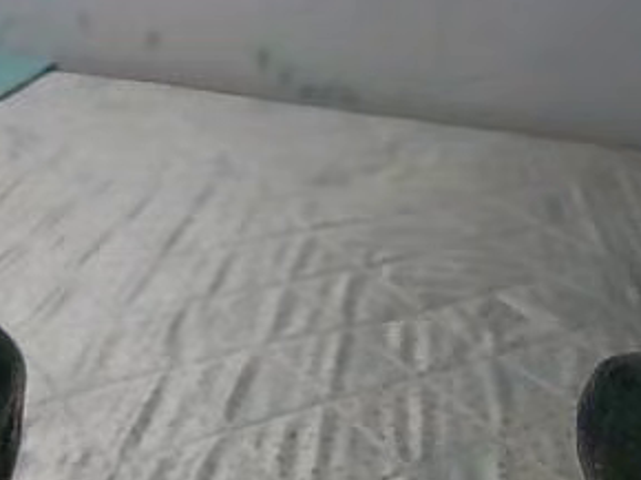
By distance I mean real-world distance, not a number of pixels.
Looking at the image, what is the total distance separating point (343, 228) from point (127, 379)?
0.371 metres

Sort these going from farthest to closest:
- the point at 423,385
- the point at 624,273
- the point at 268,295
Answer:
the point at 624,273 → the point at 268,295 → the point at 423,385

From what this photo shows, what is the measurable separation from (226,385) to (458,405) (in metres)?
0.189

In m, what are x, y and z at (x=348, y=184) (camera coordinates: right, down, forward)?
(0.034, -0.066, 1.131)

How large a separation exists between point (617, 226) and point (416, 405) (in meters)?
0.482

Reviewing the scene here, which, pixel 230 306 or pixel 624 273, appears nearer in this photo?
pixel 230 306

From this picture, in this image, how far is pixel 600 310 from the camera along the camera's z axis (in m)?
0.908

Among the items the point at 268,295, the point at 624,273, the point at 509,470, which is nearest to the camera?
the point at 509,470

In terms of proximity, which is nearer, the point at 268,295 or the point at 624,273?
the point at 268,295

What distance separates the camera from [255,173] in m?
1.128

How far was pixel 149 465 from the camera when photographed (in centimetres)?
61.8

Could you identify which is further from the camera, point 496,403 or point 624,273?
point 624,273

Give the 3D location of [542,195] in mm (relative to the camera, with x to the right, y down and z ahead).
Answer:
(277, -53, 1160)

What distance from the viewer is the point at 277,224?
3.279 feet

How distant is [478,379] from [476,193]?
1.361 ft

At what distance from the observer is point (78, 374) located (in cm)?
70.4

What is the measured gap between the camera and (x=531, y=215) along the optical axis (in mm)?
1105

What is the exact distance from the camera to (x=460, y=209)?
1098mm

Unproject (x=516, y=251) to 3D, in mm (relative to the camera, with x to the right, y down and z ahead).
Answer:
(215, 14, 1012)

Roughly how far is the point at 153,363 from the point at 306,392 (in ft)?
0.422

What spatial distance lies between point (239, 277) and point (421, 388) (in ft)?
0.739

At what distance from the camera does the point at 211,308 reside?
820 mm

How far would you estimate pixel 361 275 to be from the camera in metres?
0.915
